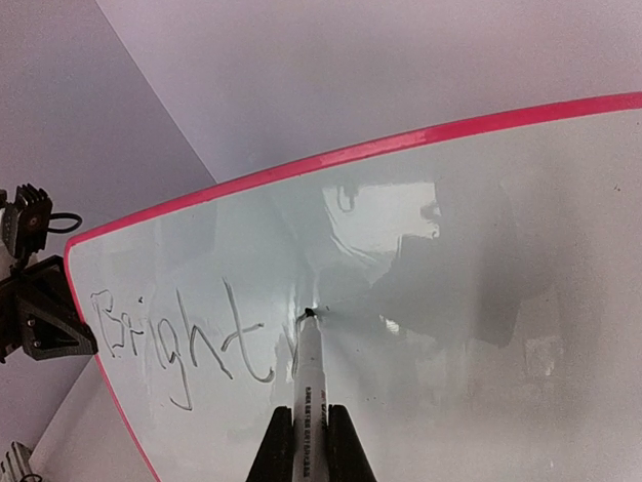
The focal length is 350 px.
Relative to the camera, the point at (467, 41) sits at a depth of 38.0 cm.
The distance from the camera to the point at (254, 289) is 15.5 cm.
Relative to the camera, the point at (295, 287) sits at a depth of 14.7 cm.
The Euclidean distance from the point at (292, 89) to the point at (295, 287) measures 50.1 cm.
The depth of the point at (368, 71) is 48.1 cm.
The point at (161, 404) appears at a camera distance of 21.1 cm.
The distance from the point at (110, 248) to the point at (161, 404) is 11.3 cm.
